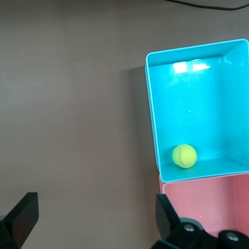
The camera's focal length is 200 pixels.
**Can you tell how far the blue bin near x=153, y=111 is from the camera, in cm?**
Roughly 48.8 cm from the viewpoint.

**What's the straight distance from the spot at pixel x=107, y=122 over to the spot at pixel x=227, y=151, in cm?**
36.0 cm or so.

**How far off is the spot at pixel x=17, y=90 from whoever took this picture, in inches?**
Somewhere near 22.4 in.

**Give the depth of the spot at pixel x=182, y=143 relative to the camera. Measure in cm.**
59.9 cm or so.

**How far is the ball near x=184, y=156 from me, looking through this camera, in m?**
I'd say 0.547 m.

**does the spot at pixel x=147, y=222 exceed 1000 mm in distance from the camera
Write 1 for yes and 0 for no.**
0

